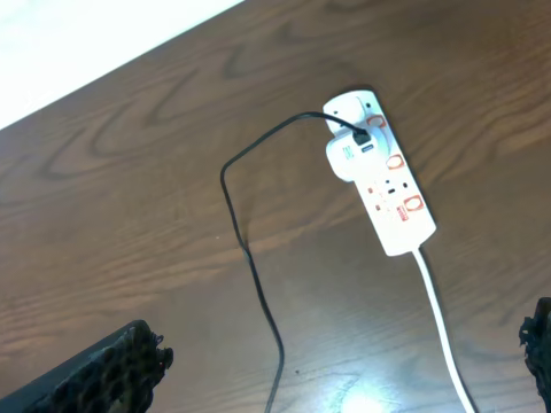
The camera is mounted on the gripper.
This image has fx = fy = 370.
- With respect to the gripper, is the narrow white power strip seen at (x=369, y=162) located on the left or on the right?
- right
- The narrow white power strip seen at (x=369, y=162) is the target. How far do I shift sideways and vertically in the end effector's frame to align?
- right by 4.1 centimeters and down by 5.9 centimeters
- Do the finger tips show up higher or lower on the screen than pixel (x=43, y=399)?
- higher
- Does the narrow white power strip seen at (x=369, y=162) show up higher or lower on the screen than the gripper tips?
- higher
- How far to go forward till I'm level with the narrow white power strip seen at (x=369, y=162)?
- 32.8 centimeters
